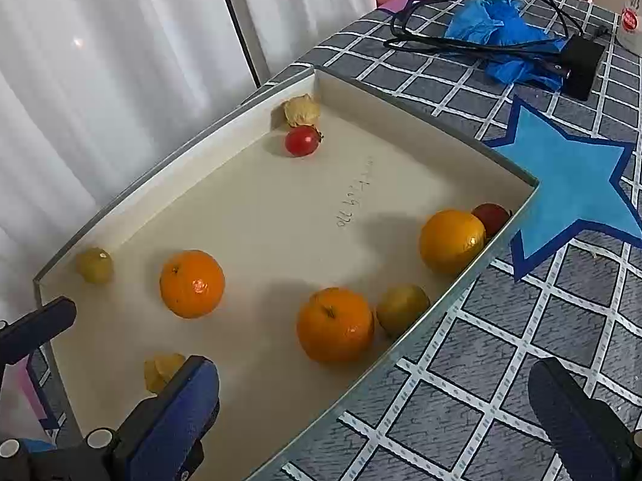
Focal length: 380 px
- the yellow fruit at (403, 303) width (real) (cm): 2.6
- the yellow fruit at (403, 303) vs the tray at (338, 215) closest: yellow fruit
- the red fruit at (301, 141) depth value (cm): 26.0
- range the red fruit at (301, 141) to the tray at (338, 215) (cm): 6.9
